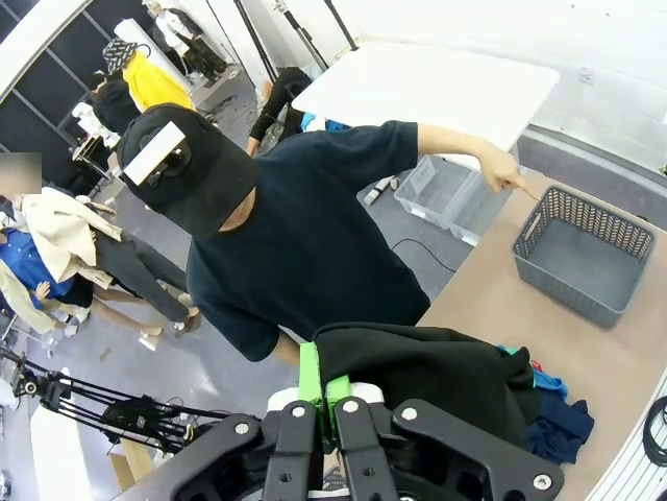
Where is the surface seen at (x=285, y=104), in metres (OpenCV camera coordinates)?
(-0.393, -1.236, 2.927)

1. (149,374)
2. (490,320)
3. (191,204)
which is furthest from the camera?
(149,374)

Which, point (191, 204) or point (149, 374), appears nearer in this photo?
point (191, 204)

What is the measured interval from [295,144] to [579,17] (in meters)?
1.54

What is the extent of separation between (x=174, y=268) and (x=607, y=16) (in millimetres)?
2974

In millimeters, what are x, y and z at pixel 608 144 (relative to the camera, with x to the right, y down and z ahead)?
(1554, -623, 1658)

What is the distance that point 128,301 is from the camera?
8.728 ft

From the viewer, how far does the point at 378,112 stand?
1443 mm

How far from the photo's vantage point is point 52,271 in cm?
172.5

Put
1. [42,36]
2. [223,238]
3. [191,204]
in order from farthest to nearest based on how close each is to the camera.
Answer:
[42,36] → [223,238] → [191,204]

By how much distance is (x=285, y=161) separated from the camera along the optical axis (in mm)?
731

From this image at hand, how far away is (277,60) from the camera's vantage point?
366.5cm

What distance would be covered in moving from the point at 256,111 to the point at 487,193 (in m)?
2.80

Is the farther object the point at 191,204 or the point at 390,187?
the point at 390,187

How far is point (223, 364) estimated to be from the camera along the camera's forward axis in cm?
231.4

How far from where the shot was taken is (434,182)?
227.0 cm

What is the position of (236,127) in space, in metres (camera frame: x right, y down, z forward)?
(-1.068, -1.405, 3.919)

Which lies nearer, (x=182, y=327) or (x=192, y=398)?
(x=192, y=398)

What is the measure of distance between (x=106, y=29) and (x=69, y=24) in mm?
658

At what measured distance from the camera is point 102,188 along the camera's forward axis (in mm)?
5517

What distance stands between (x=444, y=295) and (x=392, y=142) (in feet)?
1.33

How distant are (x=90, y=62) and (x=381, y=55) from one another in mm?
5286

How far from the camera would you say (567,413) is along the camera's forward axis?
1.944 feet
